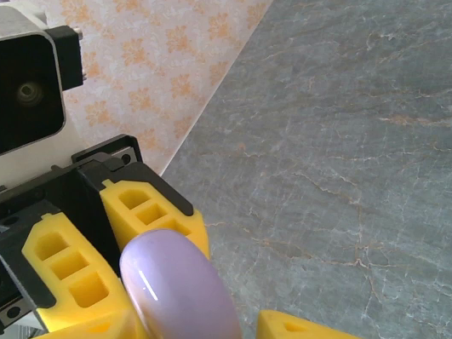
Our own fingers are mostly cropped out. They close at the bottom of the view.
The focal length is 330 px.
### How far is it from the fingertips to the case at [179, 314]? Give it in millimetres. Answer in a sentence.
The case at [179, 314] is located 18 millimetres from the end effector's fingertips.

